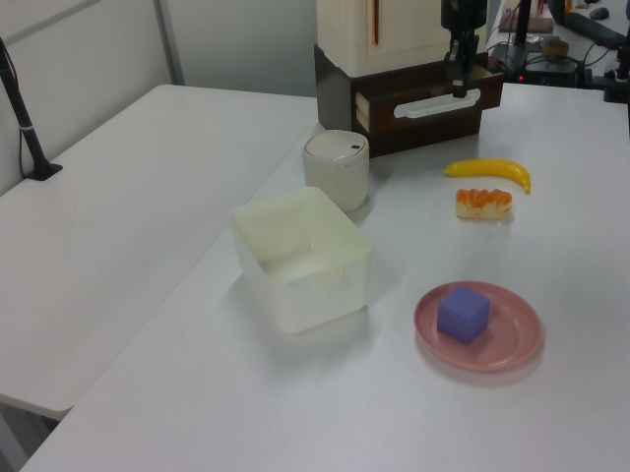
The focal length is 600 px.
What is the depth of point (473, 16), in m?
0.98
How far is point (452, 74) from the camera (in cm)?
104.7
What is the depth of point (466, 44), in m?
1.02
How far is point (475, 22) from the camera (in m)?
0.98
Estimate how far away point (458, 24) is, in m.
0.98
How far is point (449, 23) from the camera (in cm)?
99.4
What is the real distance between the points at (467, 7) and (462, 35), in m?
0.05
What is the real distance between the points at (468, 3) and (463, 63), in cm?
10.5
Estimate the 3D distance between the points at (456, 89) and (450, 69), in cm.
6.3
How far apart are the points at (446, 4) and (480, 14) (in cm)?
5.8
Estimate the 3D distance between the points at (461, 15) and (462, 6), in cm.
1.4
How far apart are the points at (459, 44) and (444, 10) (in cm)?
6.1
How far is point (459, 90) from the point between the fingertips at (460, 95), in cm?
1.8
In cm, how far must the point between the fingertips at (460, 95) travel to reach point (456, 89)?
2.2
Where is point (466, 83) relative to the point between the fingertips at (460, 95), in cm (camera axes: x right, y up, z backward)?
0.4, 1.7, 2.6
